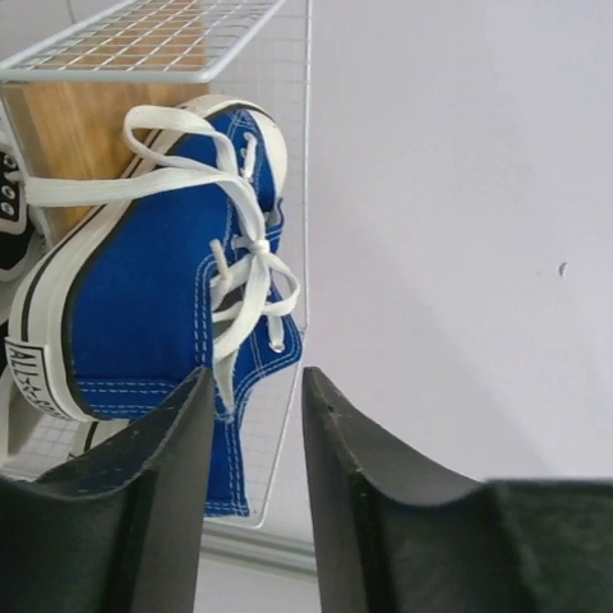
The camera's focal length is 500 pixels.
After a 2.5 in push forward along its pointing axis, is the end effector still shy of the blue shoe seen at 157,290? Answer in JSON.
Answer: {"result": false}
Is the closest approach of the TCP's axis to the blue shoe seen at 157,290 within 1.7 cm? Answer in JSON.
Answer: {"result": false}
